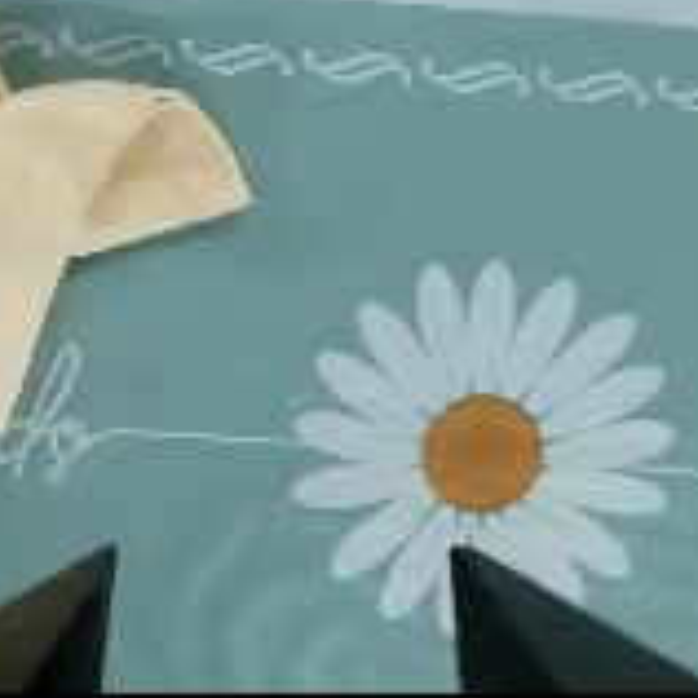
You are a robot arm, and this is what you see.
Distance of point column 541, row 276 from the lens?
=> approximately 32.2 cm
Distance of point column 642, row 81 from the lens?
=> approximately 31.6 cm
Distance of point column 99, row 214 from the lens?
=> approximately 30.3 cm
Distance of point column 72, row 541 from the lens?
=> approximately 32.1 cm
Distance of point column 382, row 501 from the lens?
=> approximately 32.8 cm
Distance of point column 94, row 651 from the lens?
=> approximately 17.5 cm
